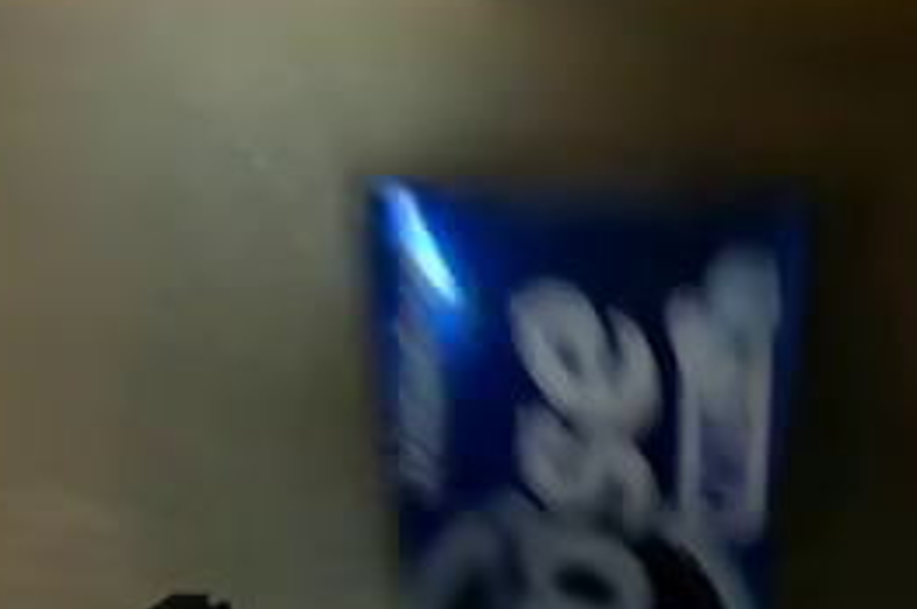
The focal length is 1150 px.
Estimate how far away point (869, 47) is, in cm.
11.2
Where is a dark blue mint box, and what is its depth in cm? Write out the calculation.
Pixel: (589, 316)
Edge pixels: (400, 528), (764, 528)
Size in the image = 764 - 400 = 364 px
Physical size ≈ 3.1 cm
Depth = focal length × physical size / size in the image = 1150 × 3.1 / 364 = 9.8 cm
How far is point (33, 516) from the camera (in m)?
0.12
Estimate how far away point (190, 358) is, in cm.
12.0
